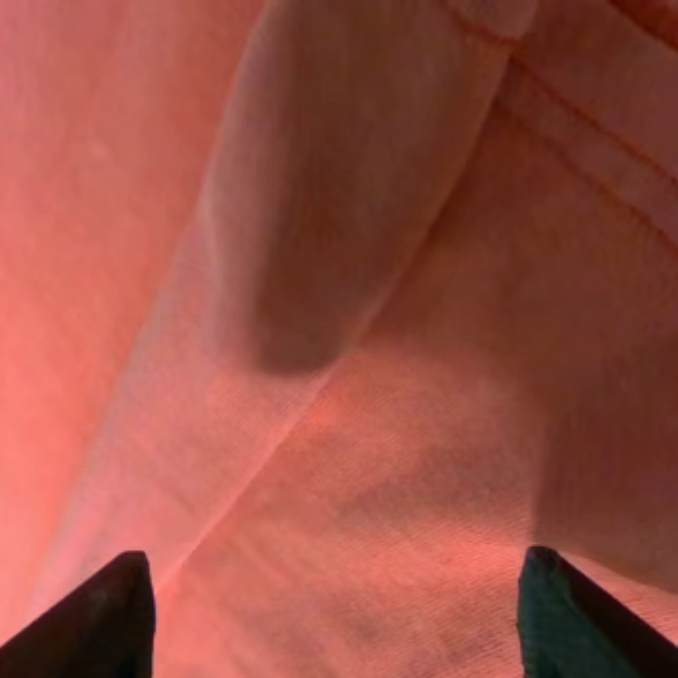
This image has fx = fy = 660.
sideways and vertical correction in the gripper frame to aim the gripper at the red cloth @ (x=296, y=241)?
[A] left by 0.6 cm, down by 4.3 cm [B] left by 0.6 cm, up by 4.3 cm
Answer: [B]
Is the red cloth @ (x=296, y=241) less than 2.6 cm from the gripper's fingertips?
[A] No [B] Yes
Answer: [A]
